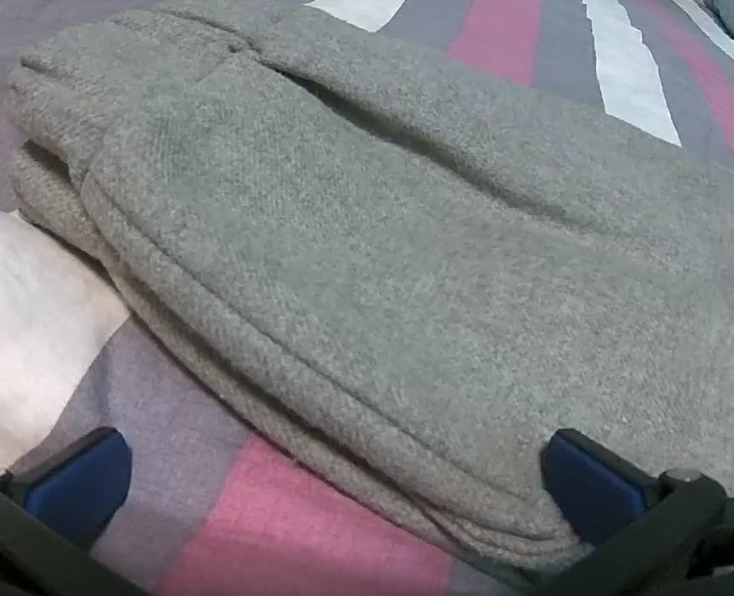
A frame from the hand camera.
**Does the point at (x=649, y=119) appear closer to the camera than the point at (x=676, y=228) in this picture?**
no

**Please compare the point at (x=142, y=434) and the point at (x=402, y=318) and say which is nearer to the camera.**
point at (x=142, y=434)

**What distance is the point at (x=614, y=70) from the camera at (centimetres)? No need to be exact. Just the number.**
42

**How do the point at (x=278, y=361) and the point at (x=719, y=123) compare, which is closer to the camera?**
point at (x=278, y=361)

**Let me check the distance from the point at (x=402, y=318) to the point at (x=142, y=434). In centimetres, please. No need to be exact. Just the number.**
7

